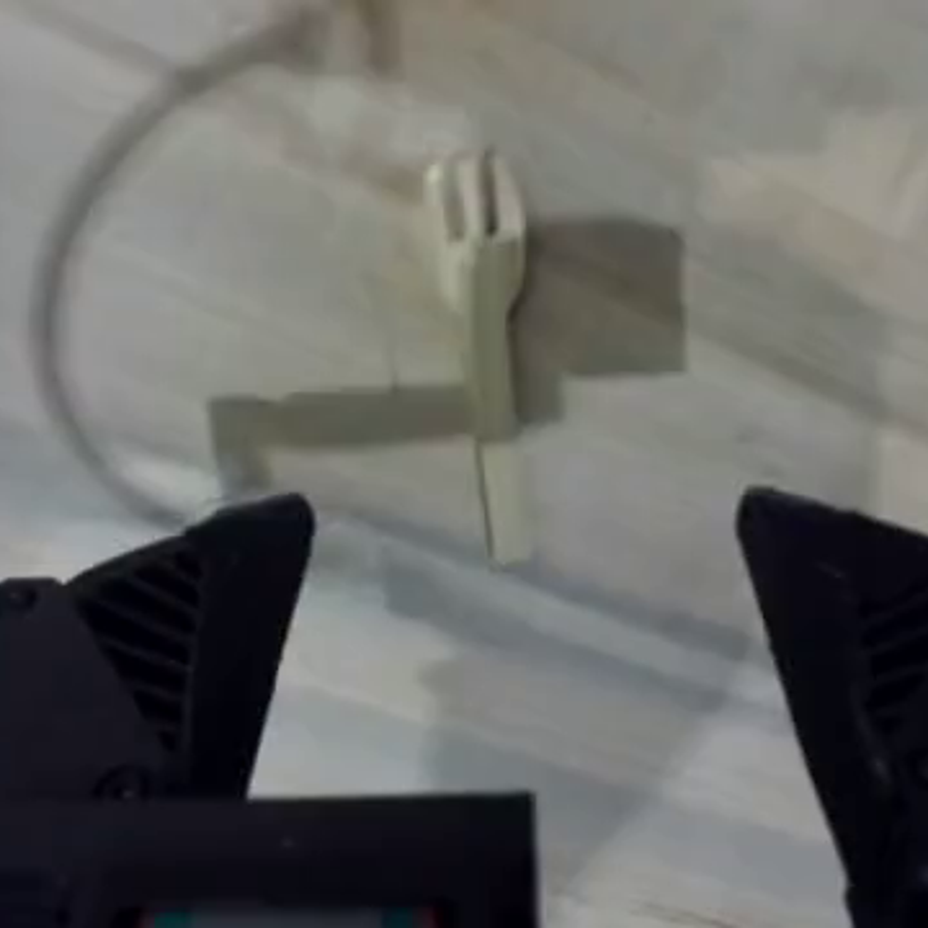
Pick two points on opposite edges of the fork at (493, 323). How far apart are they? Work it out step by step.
Real size ~ 11.2 cm
Opposite edges: (468, 156), (528, 556)
Size in pixels = sqrt((528 - 468)**2 + (556 - 156)**2) = 404 px
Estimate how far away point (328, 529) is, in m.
0.267
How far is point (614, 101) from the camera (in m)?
0.230
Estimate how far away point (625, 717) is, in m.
0.306
